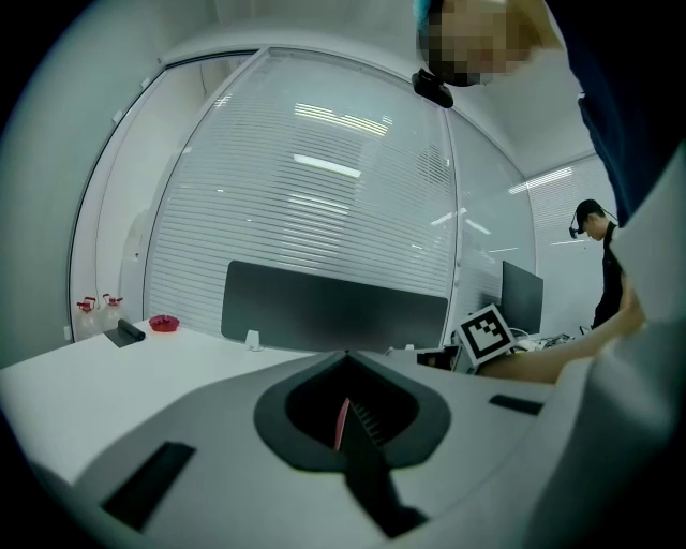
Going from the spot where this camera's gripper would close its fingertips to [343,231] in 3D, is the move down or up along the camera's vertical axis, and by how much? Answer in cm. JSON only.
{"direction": "up", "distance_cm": 19.9}

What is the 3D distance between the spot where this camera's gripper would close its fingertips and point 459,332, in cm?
16.6

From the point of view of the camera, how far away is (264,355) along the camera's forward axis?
16.05 inches

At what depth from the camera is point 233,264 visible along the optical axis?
1.376ft

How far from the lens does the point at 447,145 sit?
698 mm

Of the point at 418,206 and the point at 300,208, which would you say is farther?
the point at 418,206

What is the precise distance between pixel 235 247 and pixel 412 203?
0.681 meters

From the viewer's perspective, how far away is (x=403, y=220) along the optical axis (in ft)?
1.964

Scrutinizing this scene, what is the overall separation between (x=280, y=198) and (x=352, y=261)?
321 mm

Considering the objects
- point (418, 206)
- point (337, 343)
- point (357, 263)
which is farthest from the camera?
point (418, 206)

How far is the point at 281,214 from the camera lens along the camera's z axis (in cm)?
48.9

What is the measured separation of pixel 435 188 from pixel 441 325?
0.623 meters

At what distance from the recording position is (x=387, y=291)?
0.530m

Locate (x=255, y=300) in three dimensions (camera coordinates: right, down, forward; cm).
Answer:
(-25.7, 8.0, 43.4)

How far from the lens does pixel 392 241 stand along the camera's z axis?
1.918ft

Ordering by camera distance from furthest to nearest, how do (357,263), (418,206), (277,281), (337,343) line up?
(418,206) > (357,263) > (337,343) > (277,281)

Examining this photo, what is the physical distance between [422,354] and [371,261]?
388mm

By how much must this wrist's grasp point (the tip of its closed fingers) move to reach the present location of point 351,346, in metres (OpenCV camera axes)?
(0.016, 0.188, 0.393)

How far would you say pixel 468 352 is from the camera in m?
0.161

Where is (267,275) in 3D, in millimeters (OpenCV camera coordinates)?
(-222, 4, 443)

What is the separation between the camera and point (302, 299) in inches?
18.38

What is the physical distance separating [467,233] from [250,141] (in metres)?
1.052

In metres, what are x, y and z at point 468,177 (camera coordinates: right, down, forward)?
(0.732, -0.563, 0.717)

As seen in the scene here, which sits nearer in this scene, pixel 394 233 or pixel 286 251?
pixel 286 251

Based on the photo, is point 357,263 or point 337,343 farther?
point 357,263

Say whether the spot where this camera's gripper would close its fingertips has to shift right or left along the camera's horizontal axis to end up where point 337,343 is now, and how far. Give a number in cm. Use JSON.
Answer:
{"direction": "left", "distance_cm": 2.9}

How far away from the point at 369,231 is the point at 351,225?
0.228 feet
